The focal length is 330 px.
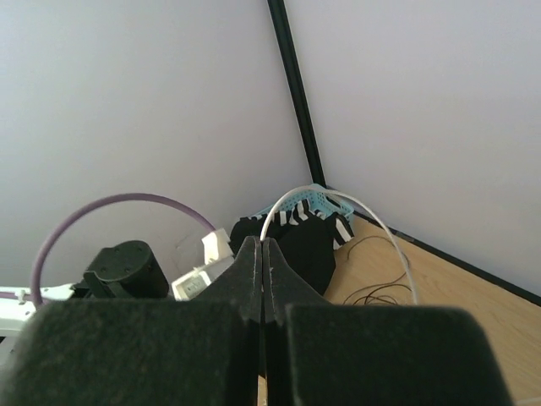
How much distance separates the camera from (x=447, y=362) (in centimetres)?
3.1

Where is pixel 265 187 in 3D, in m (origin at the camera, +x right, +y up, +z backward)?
(-0.020, 0.055, -1.032)

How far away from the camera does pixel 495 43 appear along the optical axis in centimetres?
48.9

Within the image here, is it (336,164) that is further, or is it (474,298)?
(336,164)

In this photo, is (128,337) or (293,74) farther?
(293,74)

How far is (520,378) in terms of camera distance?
554mm

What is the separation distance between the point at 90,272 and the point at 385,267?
0.684m

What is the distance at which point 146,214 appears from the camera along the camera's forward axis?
857 millimetres

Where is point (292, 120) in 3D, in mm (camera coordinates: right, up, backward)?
(59, 254, -998)

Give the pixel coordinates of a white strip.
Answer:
(371, 212)

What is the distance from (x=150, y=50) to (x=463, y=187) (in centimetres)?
73.2

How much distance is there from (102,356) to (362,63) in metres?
0.785

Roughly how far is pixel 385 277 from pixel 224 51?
26.75 inches

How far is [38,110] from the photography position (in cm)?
65.9

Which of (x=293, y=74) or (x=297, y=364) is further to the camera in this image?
(x=293, y=74)

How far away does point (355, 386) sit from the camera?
29 mm

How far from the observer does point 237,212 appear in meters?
1.008

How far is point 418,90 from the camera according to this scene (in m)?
0.640
